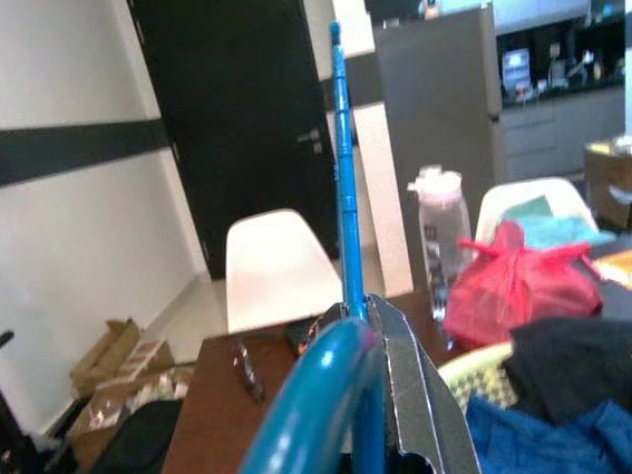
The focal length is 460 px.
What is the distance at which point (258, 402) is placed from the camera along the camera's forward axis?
59.1 centimetres

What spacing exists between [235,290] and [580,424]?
100.8cm

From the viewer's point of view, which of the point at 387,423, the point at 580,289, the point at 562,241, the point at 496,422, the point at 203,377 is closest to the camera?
the point at 387,423

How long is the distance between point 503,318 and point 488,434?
0.637 ft

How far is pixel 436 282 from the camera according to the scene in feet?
2.176

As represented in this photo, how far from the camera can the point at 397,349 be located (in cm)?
8.2

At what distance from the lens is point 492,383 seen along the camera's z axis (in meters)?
0.425

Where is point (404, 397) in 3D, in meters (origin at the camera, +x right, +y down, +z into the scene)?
(0.014, 0.025, 0.071)

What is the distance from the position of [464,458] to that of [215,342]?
2.469ft

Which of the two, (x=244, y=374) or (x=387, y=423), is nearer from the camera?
(x=387, y=423)

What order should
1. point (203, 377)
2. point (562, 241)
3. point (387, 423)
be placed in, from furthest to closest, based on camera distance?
point (562, 241) → point (203, 377) → point (387, 423)

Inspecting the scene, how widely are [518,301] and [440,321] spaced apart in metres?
0.139

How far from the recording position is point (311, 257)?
51.42 inches

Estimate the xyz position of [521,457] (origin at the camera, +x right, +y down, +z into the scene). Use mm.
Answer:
(173, 186, 376)

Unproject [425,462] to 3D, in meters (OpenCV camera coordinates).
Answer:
(0.015, 0.031, 0.062)

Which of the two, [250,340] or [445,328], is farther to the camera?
[250,340]

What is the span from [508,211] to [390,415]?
1216mm

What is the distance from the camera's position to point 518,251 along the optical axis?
0.599m

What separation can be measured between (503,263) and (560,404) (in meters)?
0.233

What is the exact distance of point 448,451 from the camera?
0.064 m

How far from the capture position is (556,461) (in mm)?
369

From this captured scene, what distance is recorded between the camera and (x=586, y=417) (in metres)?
0.377

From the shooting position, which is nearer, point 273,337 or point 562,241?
point 273,337
